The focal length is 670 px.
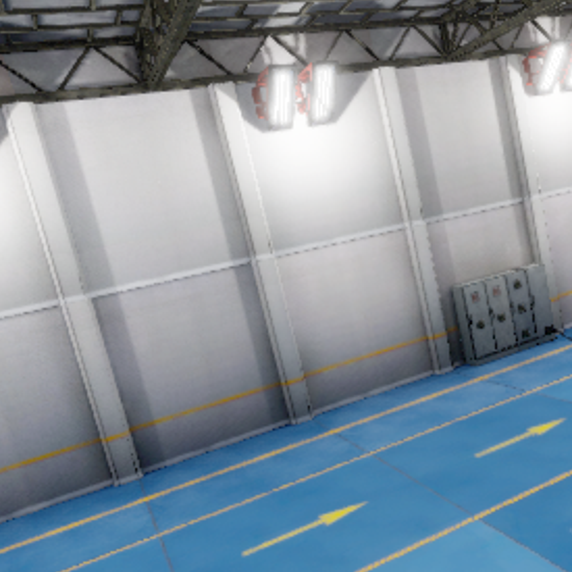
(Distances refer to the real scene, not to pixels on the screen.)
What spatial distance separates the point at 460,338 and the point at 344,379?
3.51 m

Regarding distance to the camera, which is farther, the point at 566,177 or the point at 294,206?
the point at 566,177

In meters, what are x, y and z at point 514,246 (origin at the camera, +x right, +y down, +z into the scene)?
(6.57, -1.12, 18.14)

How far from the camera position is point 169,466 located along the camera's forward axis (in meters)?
15.5

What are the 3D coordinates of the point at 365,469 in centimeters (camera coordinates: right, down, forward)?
(153, 343, 1221)

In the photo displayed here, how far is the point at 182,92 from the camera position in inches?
616

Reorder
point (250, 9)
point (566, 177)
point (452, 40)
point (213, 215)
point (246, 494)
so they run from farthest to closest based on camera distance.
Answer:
point (566, 177), point (452, 40), point (213, 215), point (250, 9), point (246, 494)

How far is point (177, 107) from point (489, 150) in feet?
26.8

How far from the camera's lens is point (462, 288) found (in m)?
16.9

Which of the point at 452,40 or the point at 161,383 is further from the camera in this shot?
the point at 452,40

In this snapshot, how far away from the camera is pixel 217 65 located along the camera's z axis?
1586 cm

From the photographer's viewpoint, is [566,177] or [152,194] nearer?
[152,194]

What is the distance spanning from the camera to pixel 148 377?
1553 cm

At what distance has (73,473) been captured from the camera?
15152 mm

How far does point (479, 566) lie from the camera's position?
794 centimetres

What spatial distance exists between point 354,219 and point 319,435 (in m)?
5.45

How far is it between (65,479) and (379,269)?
8.46m

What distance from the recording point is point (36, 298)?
588 inches

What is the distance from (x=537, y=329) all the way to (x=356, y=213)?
609 cm

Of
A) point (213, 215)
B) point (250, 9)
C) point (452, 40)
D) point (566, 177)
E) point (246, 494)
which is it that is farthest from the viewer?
point (566, 177)

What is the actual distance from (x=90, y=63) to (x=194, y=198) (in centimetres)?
333

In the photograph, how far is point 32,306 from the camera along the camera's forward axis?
1491 centimetres

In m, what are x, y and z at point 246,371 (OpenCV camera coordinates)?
(-0.78, 2.04, 16.10)
